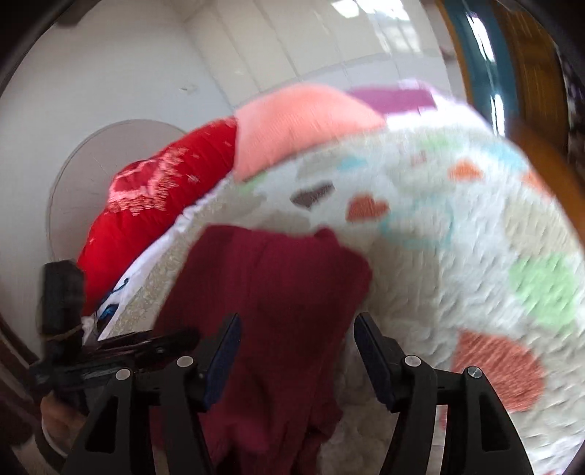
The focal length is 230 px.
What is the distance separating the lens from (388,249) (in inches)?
8.95

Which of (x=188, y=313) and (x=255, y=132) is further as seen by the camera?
(x=255, y=132)

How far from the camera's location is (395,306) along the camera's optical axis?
0.592 ft

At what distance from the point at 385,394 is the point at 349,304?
3.39 inches

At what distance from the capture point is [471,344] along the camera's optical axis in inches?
4.77

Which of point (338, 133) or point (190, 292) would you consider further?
point (338, 133)

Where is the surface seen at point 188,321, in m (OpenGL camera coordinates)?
(-0.100, -0.059, -0.192)

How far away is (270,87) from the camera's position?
1710 mm

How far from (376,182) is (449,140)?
0.202 m

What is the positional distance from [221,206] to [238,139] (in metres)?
0.226

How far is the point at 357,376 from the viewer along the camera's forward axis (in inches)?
5.85

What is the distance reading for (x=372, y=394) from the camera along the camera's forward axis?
134 mm

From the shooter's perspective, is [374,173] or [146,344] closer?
[146,344]

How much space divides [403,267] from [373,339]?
14.0 centimetres

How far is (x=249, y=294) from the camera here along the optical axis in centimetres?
18.2

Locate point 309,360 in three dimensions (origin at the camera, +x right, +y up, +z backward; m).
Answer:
(0.009, -0.064, -0.132)

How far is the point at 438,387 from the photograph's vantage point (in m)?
0.060

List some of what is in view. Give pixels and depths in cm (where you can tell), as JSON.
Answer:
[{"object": "white wall", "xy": [146, 73]}, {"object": "quilt", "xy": [456, 255], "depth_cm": 18.0}]
